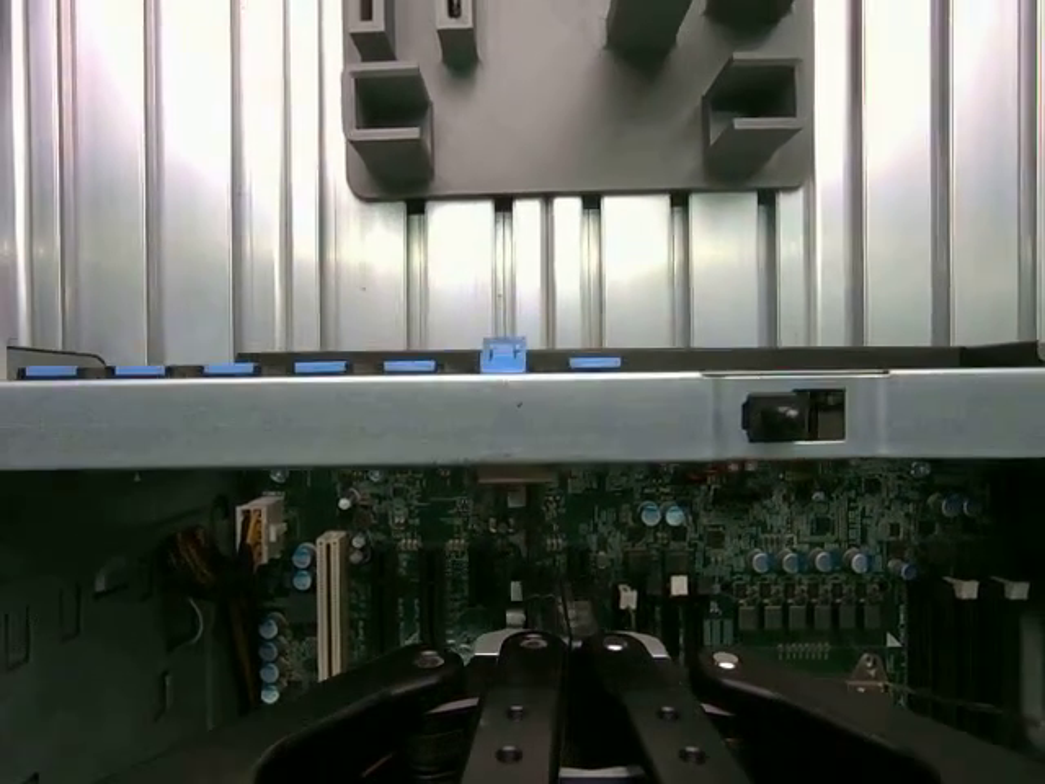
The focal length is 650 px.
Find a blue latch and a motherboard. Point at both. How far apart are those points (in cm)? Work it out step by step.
Blue latch: at (502, 351), depth ≈ 15.7 cm
Motherboard: at (789, 559), depth ≈ 26.2 cm
Offset across the image ≈ 13.8 cm
Depth offset = 26.2 − 15.7 = 10.5 cm
Distance = √(offset across the image² + depth offset²) = √(13.8² + 10.5²) = 17.3 cm
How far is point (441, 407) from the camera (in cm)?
12.1
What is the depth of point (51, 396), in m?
0.121
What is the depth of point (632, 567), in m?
0.267
